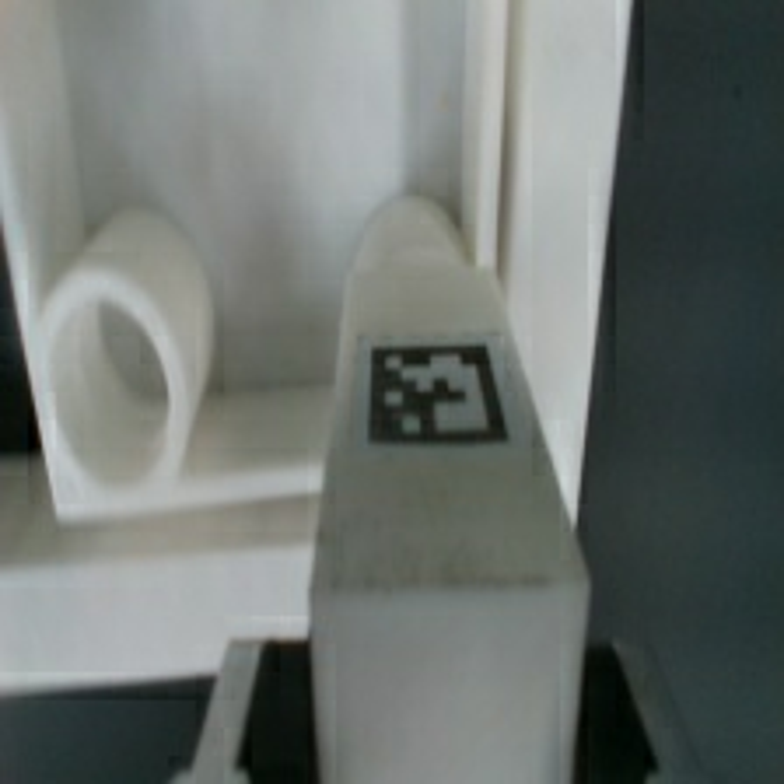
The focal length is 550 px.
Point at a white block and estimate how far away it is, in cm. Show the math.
Position in the image: (449, 589)
Endpoints: (323, 519), (565, 519)
Size in pixels = 565 - 323 = 242 px
Actual size ~ 3.1 cm
Distance = focal length * actual size / size in pixels = 550 * 3.1 / 242 = 7.0 cm
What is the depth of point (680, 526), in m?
0.179
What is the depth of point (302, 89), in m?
0.136
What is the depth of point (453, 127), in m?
0.141
